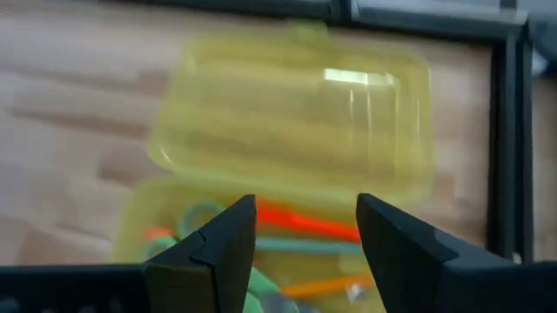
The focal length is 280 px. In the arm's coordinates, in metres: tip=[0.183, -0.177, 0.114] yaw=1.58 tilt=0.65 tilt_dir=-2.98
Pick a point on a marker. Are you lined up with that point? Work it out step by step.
Marker: pixel (305, 221)
Where the gripper would land if lowered straight down: (315, 222)
Error right in the picture: about -0.008 m
Error up in the picture: about 0.001 m
Picture right, in the arm's axes = (cos(yaw), sin(yaw)) = (cos(1.58), sin(1.58)) = (-0.009, 1.000)
Picture up, in the arm's axes = (-sin(yaw), cos(yaw)) = (-1.000, -0.009)
Move = error right * picture right + error up * picture up = -0.008 * (-0.009, 1.000) + 0.001 * (-1.000, -0.009) = (-0.001, -0.008) m
Target = tip + move = (0.183, -0.177) + (-0.001, -0.008) = (0.182, -0.185) m
Length of the move = sqrt((-0.001)^2 + (-0.008)^2) = 0.008 m
Lined up (within 0.02 m)? 0.008 < 0.02, so yes
